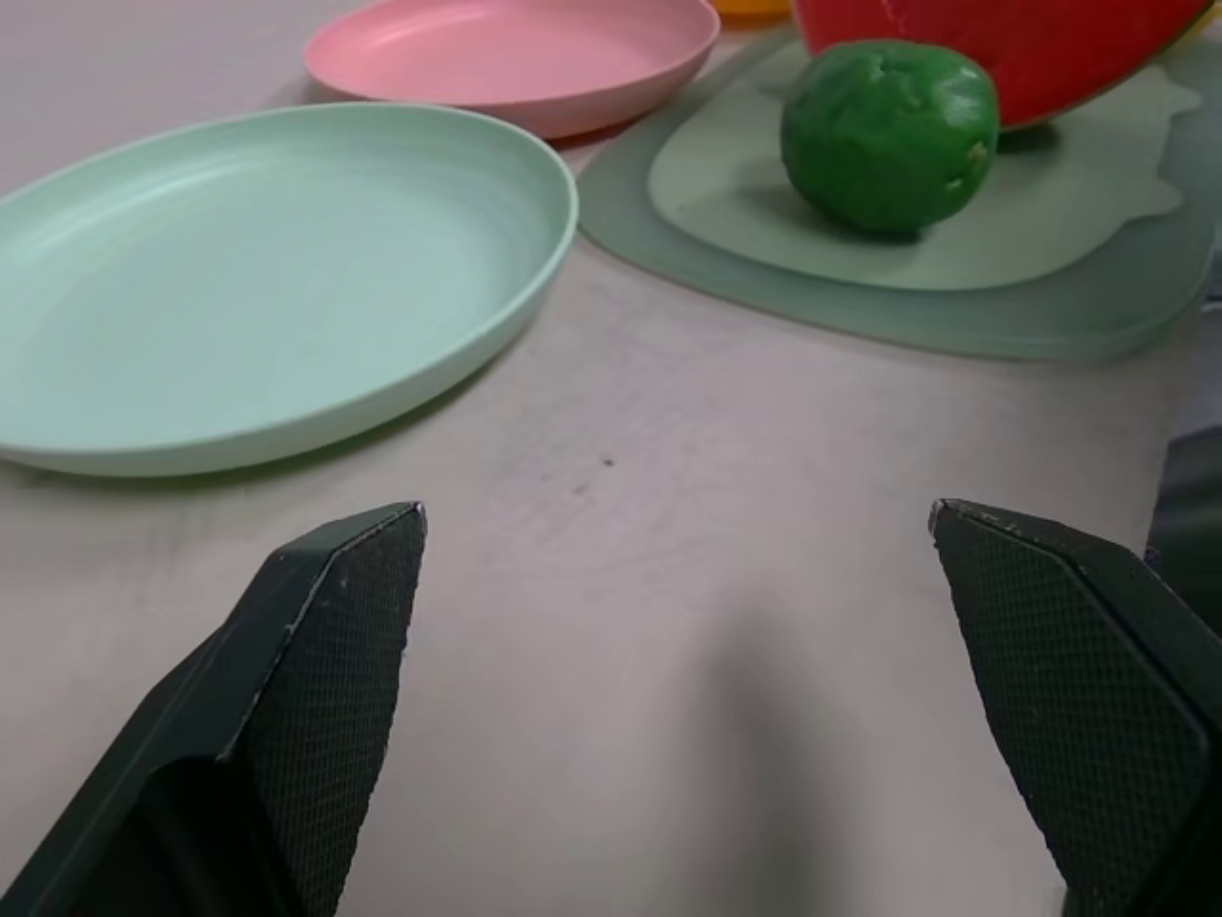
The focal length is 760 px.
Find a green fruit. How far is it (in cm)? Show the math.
Location: (890, 134)
Edge pixels: (779, 141), (997, 141)
Size in pixels = 997 - 779 = 218 px
Actual size ≈ 6.1 cm
Distance from the camera = focal length · actual size / size in pixels = 760 · 6.1 / 218 = 21.3 cm
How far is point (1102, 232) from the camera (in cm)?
23.4
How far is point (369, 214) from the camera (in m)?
0.263
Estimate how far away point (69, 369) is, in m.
0.205
